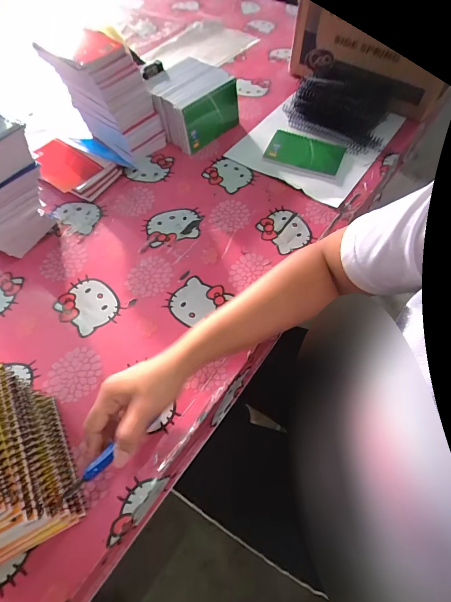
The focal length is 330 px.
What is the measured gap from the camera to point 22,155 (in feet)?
1.303

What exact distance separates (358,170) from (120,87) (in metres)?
0.413

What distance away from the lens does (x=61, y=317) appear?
1.437ft

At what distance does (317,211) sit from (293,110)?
26.8 centimetres

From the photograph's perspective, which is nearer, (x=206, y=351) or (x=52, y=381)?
(x=206, y=351)

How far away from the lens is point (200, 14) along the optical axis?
0.929m

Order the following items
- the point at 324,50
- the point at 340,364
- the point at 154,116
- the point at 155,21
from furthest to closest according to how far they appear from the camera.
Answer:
the point at 155,21 → the point at 324,50 → the point at 154,116 → the point at 340,364

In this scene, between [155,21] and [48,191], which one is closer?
[48,191]

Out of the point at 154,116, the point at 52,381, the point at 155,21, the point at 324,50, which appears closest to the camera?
the point at 52,381

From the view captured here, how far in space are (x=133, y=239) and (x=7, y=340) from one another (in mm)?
215

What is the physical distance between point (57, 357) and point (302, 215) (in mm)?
408

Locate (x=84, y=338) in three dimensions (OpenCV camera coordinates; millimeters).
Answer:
(-180, 48, 424)

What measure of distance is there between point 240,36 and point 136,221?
2.187ft

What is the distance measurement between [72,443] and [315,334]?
359 millimetres

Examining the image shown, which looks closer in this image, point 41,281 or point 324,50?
point 41,281

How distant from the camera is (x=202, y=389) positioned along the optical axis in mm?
395

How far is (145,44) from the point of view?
854mm

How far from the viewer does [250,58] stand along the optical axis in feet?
2.621

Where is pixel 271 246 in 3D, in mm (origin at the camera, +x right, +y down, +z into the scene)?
(69, -82, 500)

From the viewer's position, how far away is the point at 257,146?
61.3cm

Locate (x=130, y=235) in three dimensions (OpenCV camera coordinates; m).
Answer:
(-0.146, -0.101, 0.508)

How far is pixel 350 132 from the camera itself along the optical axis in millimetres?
628

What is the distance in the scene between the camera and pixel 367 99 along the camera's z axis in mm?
641
